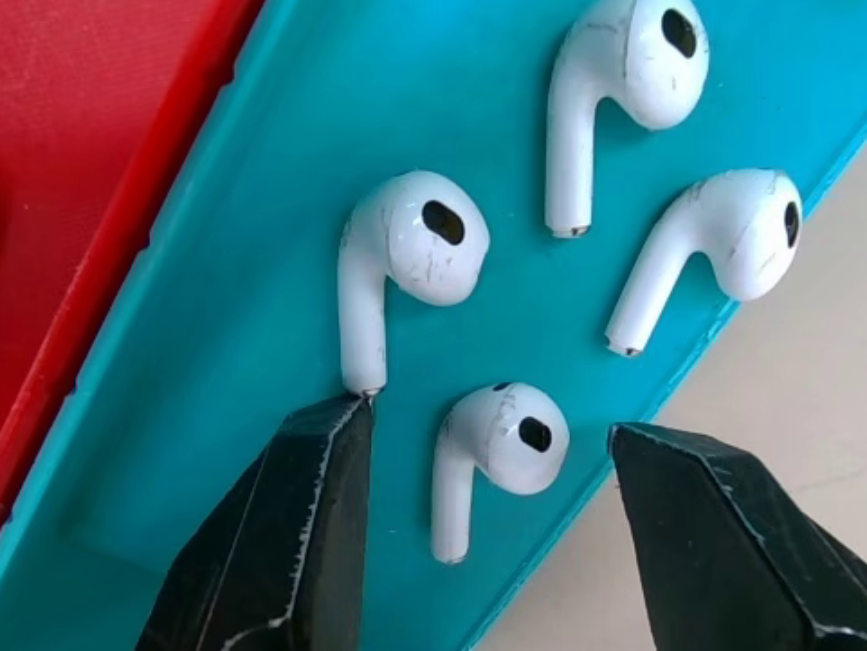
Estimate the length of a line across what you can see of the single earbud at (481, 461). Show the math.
Actual span: about 2.3 cm
Edge pixels: (430, 505), (553, 401)
Span in pixels = sqrt((553 - 430)^2 + (505 - 401)^2) = 161 px
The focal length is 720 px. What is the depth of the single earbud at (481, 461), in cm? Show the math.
Depth = focal length * actual span / span in pixels = 720 * 2.3 / 161 = 10.3 cm
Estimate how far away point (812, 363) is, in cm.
10.8
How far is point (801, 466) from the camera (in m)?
0.114
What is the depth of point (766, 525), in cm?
7.0
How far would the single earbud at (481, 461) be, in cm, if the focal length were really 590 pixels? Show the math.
Depth = focal length * actual span / span in pixels = 590 * 2.3 / 161 = 8.4 cm
